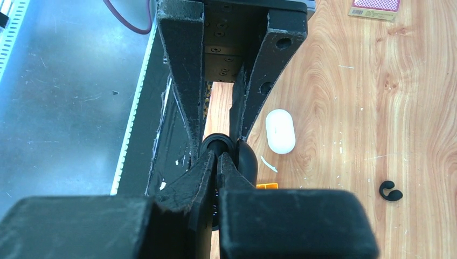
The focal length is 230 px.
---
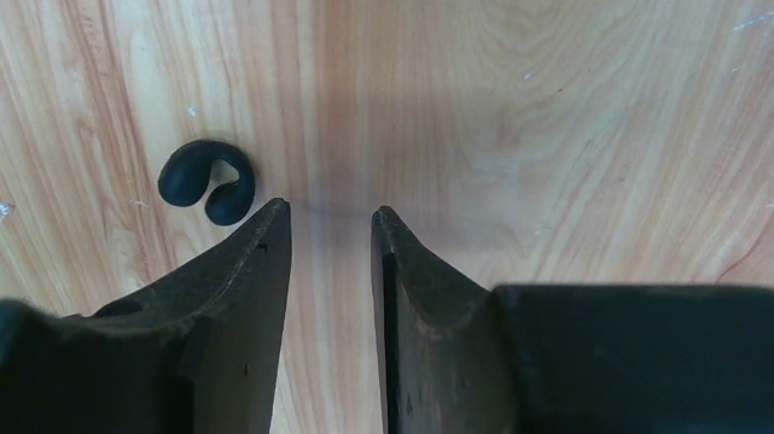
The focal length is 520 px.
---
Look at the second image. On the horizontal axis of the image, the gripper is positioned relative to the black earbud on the right.
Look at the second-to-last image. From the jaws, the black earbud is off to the right as seen in the photo.
